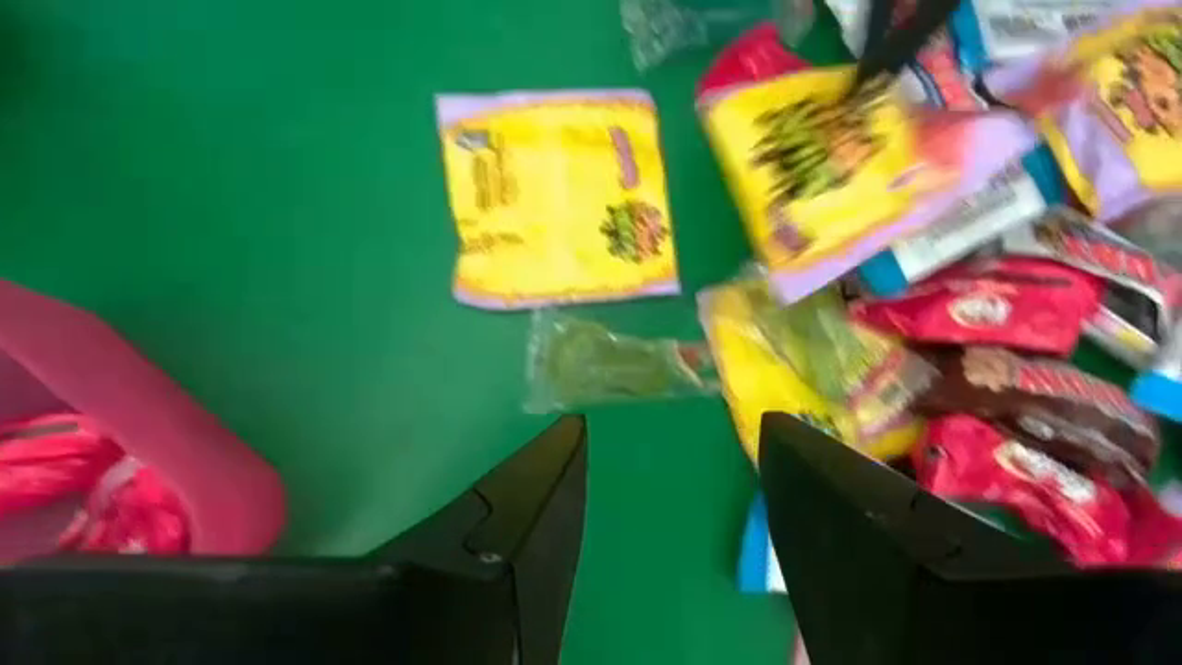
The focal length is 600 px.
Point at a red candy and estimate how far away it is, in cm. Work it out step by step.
Location: (1011, 302)
Endpoints: (972, 342), (980, 262)
Size in pixels = sqrt((980 - 972)^2 + (342 - 262)^2) = 80 px
Real size ≈ 2.8 cm
Distance from the camera = focal length * real size / size in pixels = 600 * 2.8 / 80 = 21.0 cm
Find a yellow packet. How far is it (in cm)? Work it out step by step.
Location: (551, 154)
Endpoints: (451, 204), (664, 184)
Size in pixels = sqrt((664 - 451)^2 + (204 - 184)^2) = 214 px
Real size ≈ 7.8 cm
Distance from the camera = focal length * real size / size in pixels = 600 * 7.8 / 214 = 21.9 cm
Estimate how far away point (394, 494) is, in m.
0.20
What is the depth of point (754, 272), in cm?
21.6
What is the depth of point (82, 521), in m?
0.17
